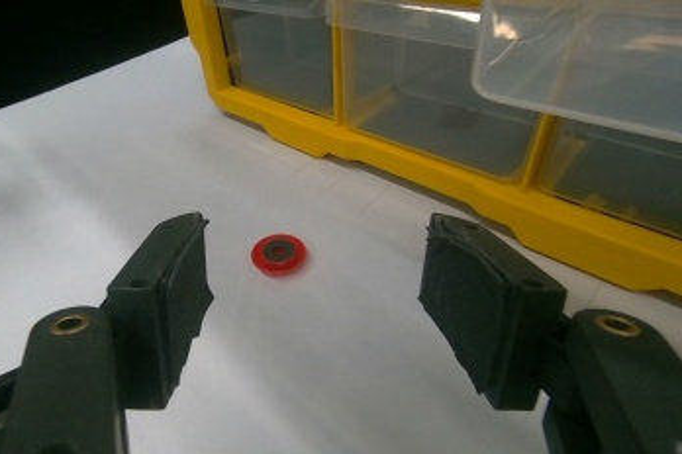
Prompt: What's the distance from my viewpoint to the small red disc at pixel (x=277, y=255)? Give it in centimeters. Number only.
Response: 23

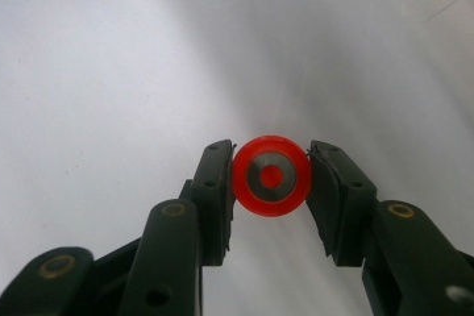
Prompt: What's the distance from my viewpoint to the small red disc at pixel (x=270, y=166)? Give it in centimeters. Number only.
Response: 9

